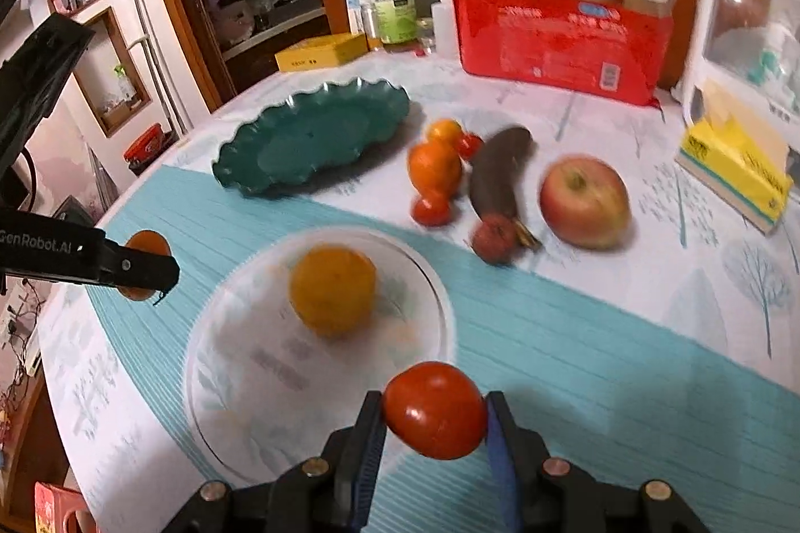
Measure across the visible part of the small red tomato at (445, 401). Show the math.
Actual size ≈ 3.0 cm
Edge pixels: (404, 443), (469, 378)
Size in pixels = √((469 − 404)² + (443 − 378)²) = 92 px
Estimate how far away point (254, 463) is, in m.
0.178
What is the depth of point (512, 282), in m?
0.230
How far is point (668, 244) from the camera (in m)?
0.235
